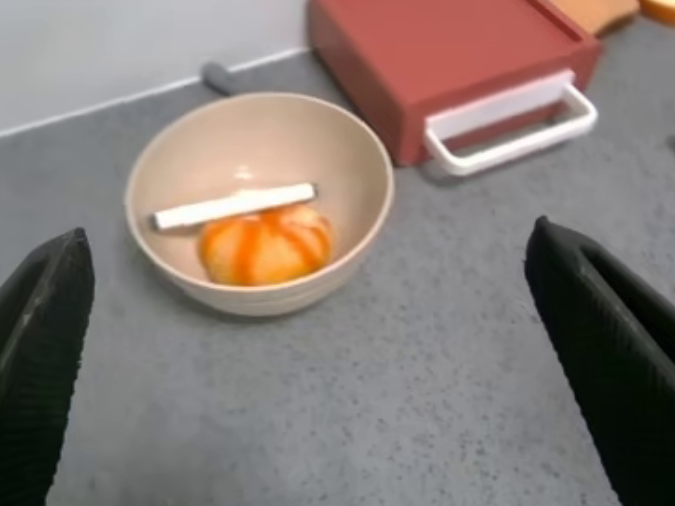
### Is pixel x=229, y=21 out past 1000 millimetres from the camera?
No.

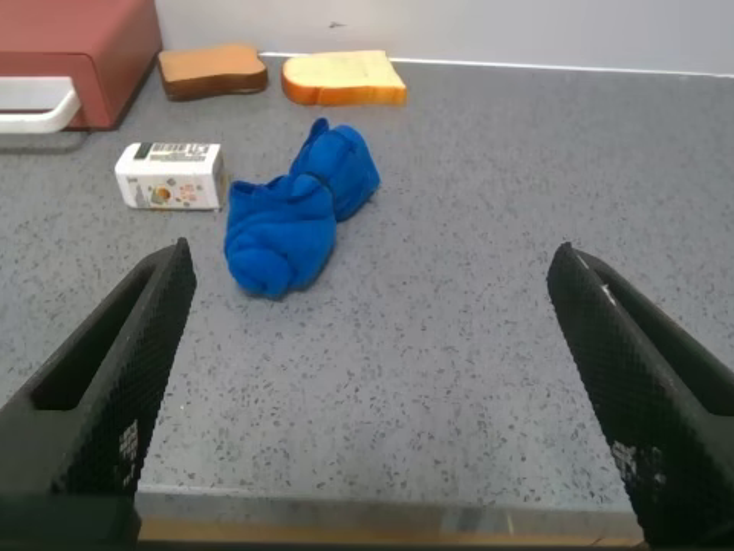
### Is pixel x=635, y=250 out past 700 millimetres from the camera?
No.

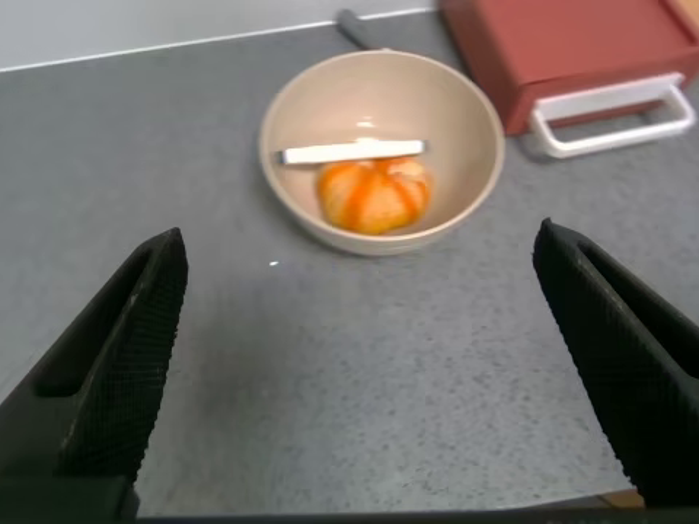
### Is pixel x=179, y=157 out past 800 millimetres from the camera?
No.

